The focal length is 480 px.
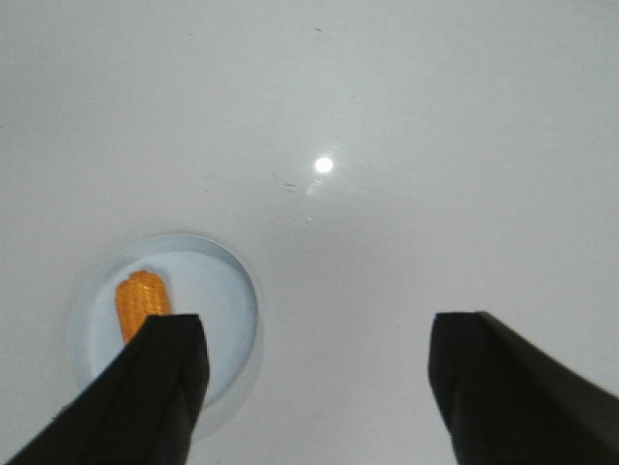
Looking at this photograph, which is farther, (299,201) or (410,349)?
(299,201)

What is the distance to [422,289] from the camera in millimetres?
465

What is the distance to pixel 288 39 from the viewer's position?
1.920ft

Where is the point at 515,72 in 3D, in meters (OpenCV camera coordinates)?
(0.240, -0.171, 0.551)

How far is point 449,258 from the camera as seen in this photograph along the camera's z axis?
475mm

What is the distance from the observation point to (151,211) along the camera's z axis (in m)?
0.510

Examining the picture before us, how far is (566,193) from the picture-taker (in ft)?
1.621

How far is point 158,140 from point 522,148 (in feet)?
1.318

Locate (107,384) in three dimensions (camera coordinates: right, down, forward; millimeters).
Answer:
(-35, 29, 84)

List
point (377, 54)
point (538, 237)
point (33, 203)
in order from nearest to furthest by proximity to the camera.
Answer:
point (538, 237) < point (33, 203) < point (377, 54)

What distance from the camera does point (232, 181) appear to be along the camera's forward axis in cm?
51.8

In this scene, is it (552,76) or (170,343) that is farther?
(552,76)

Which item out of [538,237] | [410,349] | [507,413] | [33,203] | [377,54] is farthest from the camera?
[377,54]

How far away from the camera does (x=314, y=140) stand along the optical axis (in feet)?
1.744

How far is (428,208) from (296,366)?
208 mm

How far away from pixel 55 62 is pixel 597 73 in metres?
0.640

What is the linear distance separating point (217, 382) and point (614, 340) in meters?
0.367

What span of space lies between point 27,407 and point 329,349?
28.4cm

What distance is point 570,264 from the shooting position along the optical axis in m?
0.466

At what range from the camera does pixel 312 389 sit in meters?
0.437

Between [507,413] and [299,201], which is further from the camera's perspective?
[299,201]

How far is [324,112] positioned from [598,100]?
303 millimetres

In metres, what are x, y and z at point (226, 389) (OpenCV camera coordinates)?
(-0.073, 0.155, 0.440)
